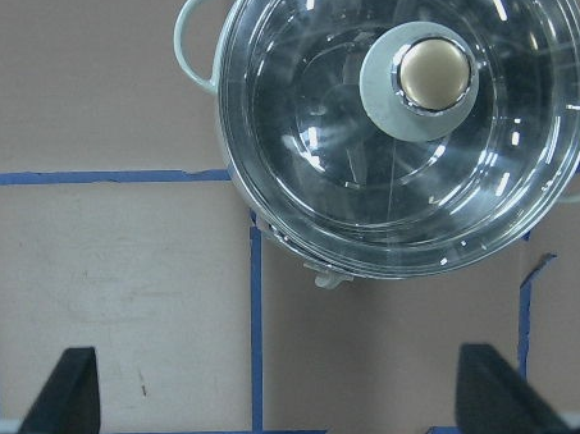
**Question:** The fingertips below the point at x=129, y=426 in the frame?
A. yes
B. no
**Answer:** B. no

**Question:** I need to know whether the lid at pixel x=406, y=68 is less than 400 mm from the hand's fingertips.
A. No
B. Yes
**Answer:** B. Yes

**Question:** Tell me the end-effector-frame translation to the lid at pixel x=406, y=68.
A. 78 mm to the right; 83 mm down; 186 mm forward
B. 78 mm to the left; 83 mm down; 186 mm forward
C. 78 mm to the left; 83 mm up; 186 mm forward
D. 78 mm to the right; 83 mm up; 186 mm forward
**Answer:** D. 78 mm to the right; 83 mm up; 186 mm forward

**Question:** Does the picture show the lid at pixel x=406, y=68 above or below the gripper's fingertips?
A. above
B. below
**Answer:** A. above

